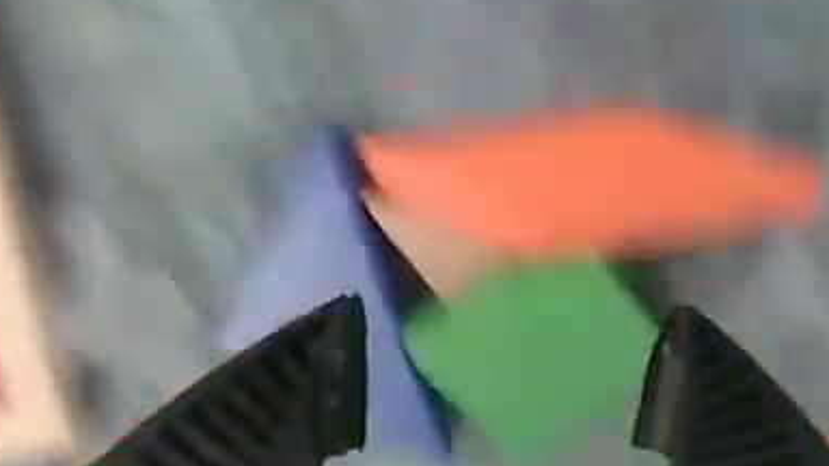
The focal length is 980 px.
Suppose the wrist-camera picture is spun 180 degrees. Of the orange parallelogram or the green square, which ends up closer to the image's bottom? The orange parallelogram.
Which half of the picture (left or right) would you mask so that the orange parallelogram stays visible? Left.
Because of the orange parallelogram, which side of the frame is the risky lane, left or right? Right.
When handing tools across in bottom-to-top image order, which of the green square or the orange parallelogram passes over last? The orange parallelogram.
